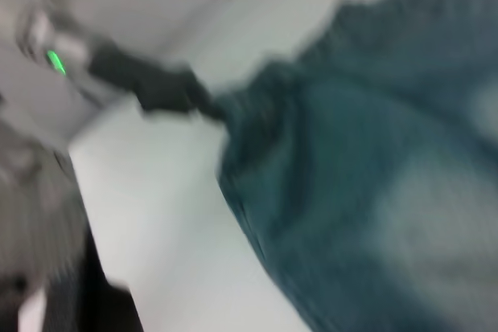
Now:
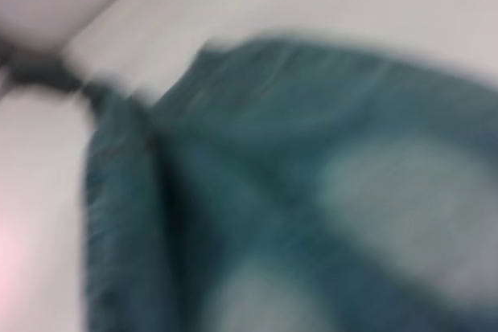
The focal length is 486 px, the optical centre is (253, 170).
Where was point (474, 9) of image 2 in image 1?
out of view
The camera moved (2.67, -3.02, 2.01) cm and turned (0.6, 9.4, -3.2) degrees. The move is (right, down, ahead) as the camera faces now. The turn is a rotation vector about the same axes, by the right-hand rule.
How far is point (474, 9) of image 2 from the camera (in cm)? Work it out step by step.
Match in image 1: out of view, so can't triangulate
Depth ≈ 40.7 cm
